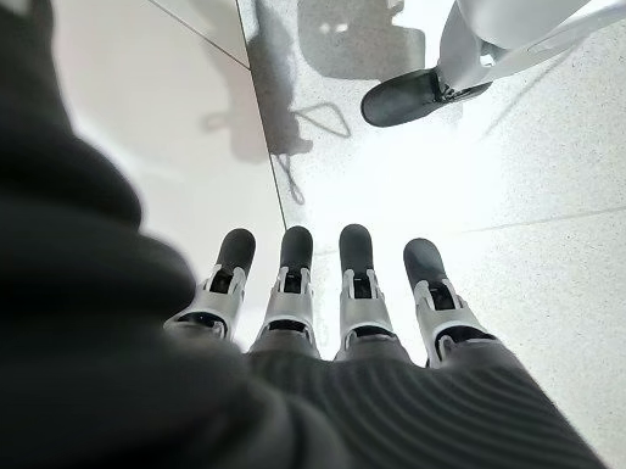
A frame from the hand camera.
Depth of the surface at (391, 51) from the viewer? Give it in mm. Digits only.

510

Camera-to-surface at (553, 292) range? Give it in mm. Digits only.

548

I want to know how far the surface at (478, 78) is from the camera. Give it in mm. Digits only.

351

